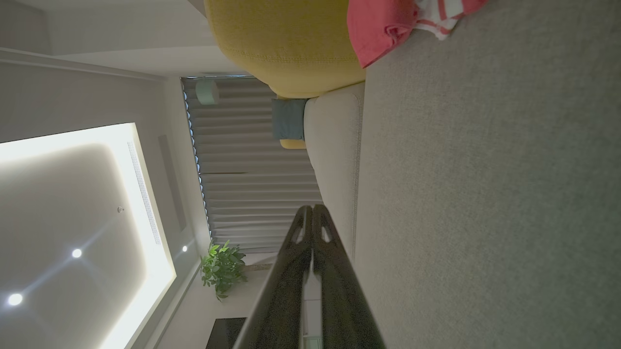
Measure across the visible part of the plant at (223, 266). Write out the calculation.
Actual span ≈ 73.6 cm
Endpoints: (203, 284), (241, 253)
Apparent span = √((241 - 203)² + (284 - 253)²) = 49 px
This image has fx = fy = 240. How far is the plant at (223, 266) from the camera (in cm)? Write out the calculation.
Distance from the camera = focal length · actual span / apparent span = 240 · 73.6 / 49 = 360.5 cm
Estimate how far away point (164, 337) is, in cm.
282.2
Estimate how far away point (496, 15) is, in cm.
12.5
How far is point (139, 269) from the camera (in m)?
3.002
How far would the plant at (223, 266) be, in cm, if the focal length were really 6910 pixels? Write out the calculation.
Distance from the camera = focal length · actual span / apparent span = 6910 · 73.6 / 49 = 10379.1 cm
